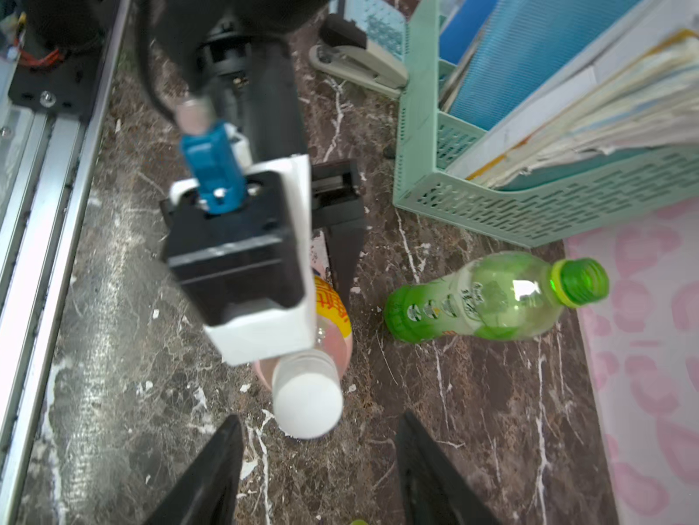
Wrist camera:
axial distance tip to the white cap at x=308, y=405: 0.020 m
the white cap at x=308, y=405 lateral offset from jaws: left by 0.005 m
